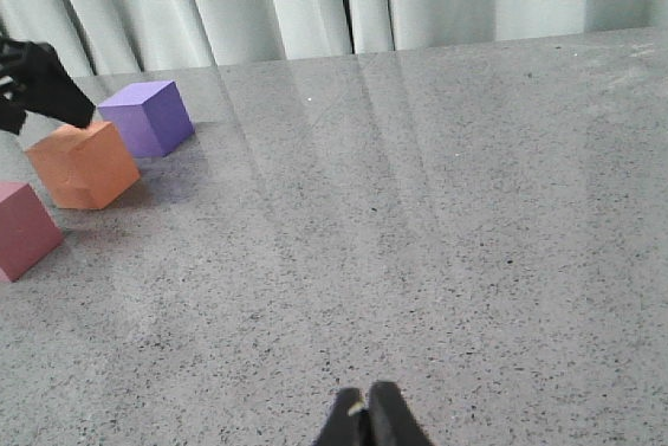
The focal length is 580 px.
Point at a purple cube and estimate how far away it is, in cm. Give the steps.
Position in the image: (147, 111)
Edge pixels: (129, 85), (172, 149)
Apparent span = sqrt((172 - 129)**2 + (149 - 85)**2) = 77 px
Real span ~ 8.7 cm
Depth = focal length * real span / apparent span = 580 * 8.7 / 77 = 65.5 cm
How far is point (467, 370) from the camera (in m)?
0.297
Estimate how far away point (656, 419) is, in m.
0.252
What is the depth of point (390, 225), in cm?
42.4
